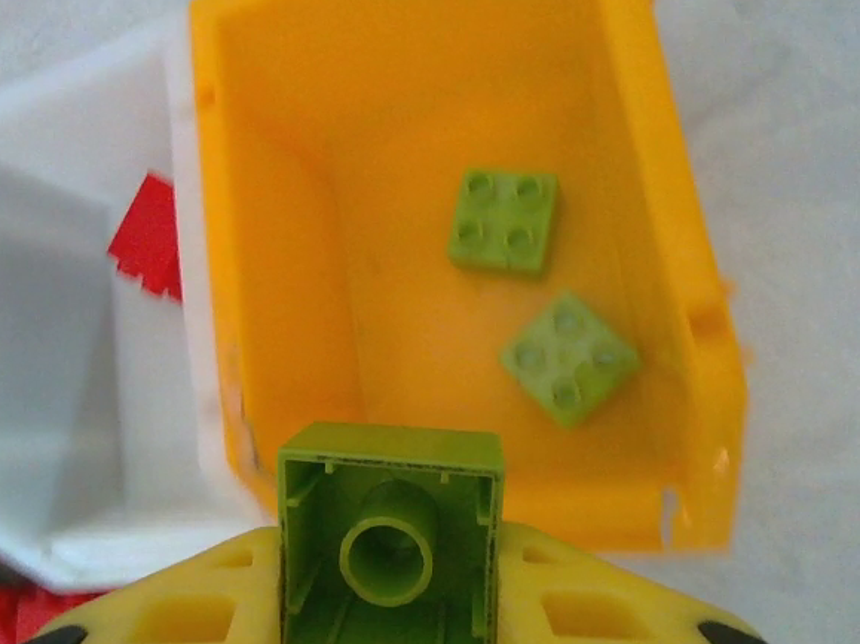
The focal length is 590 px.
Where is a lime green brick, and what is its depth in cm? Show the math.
Position in the image: (568, 358)
Edges: (532, 323), (608, 398)
Apparent size = √((608 - 532)² + (398 - 323)²) = 107 px
True size ≈ 3.2 cm
Depth = focal length · true size / apparent size = 590 · 3.2 / 107 = 17.6 cm
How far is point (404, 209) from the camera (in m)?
0.224
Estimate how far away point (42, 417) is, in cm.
22.9
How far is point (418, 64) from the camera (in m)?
0.202
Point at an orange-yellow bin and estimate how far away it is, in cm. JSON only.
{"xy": [349, 98], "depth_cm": 21.4}
